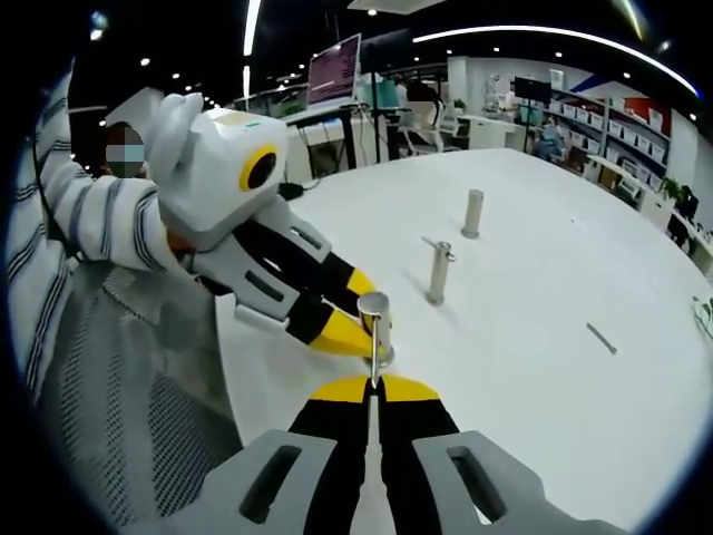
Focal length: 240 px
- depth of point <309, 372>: 0.17 m
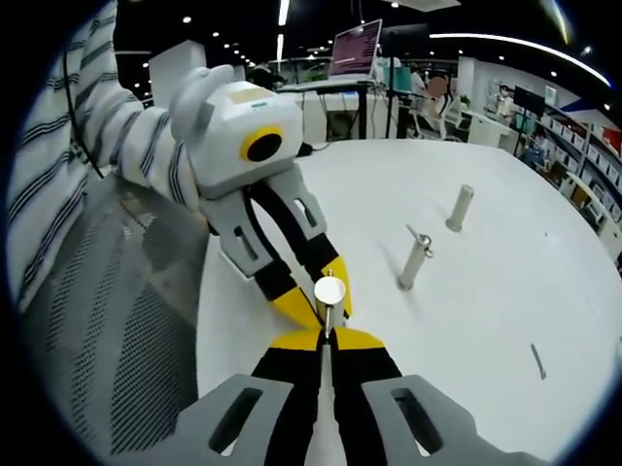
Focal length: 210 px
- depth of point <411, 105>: 1.84 m
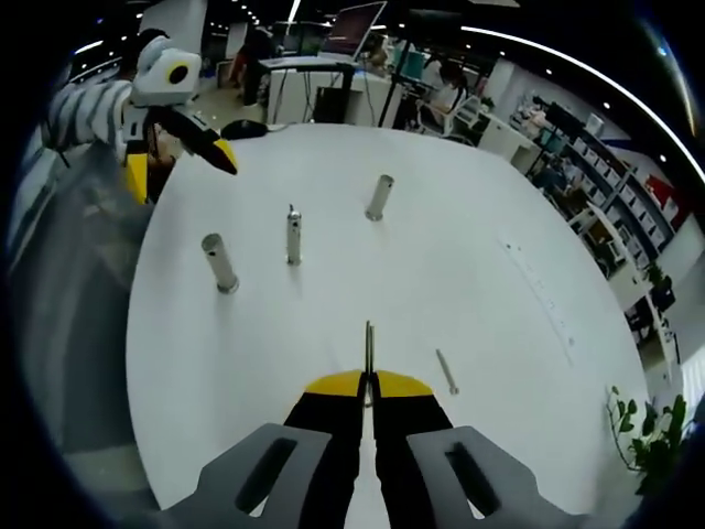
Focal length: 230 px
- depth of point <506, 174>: 0.67 m
